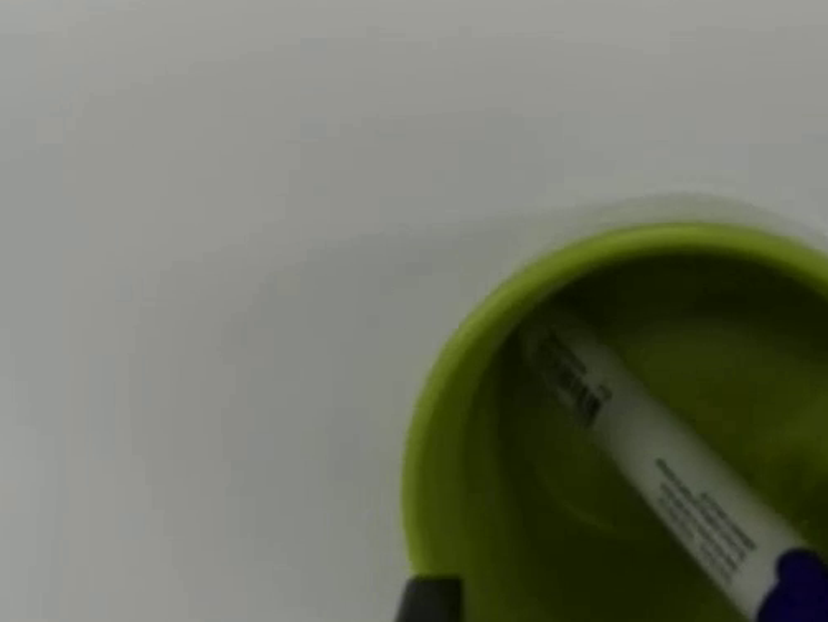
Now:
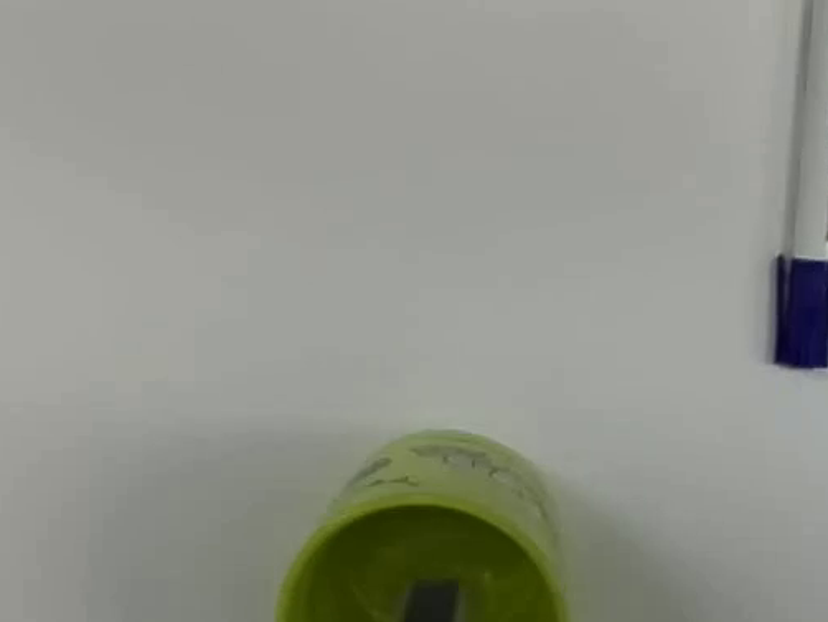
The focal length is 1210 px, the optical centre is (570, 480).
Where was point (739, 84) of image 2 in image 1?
out of view
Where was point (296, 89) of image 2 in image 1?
out of view
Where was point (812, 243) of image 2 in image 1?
out of view
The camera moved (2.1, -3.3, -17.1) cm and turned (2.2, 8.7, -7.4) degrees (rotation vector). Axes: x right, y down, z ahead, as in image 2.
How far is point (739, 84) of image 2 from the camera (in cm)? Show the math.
Match in image 1: out of view, so can't triangulate
Depth ≈ 40.6 cm
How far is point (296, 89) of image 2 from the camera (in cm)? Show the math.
Match in image 1: out of view, so can't triangulate
Depth ≈ 40.3 cm
